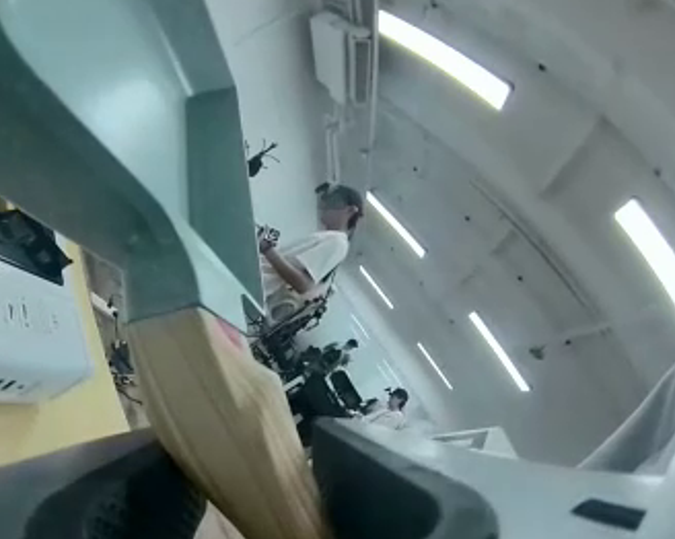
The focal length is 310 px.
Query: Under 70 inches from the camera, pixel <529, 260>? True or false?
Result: False
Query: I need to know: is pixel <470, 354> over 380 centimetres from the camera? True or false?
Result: True
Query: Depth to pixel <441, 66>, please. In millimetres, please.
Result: Depth: 2039 millimetres.
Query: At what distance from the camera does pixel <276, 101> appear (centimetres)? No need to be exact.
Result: Around 355 centimetres.
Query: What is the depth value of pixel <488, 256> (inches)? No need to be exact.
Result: Somewhere near 165 inches.
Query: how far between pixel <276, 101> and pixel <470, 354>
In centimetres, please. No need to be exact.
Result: approx 551 centimetres
